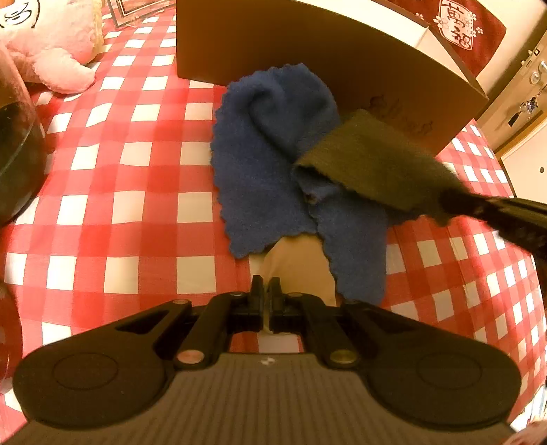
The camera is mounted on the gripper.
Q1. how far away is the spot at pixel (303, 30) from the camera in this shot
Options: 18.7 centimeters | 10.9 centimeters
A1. 18.7 centimeters

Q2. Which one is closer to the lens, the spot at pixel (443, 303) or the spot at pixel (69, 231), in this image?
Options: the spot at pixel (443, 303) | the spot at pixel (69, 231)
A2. the spot at pixel (69, 231)

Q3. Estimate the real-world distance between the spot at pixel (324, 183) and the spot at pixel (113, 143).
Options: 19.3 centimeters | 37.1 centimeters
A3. 19.3 centimeters

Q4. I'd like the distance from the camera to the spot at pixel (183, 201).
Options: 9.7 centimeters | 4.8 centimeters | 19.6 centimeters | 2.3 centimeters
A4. 19.6 centimeters

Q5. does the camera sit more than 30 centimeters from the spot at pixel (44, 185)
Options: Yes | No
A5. No

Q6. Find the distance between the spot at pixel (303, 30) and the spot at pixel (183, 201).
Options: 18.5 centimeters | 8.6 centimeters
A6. 18.5 centimeters

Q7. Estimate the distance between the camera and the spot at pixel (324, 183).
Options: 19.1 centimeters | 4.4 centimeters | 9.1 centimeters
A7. 19.1 centimeters

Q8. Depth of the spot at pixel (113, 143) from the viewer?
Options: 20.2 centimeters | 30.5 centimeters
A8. 20.2 centimeters

